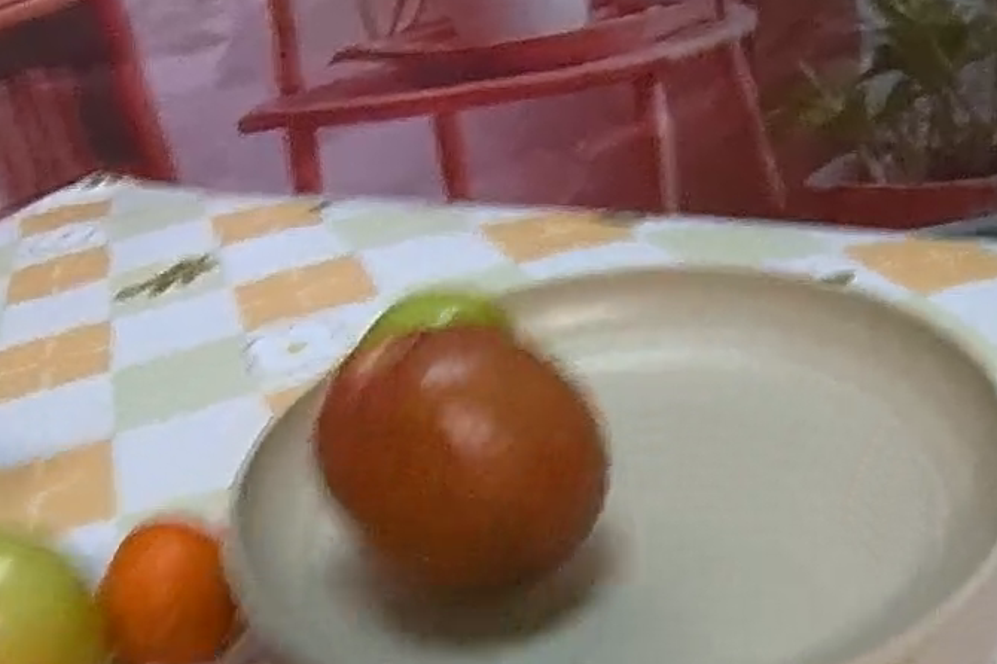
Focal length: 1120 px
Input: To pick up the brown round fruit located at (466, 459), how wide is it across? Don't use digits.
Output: Sixty-six millimetres
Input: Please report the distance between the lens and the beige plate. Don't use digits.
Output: Two hundred seventy-two millimetres
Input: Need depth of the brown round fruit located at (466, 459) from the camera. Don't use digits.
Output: Two hundred twenty-nine millimetres
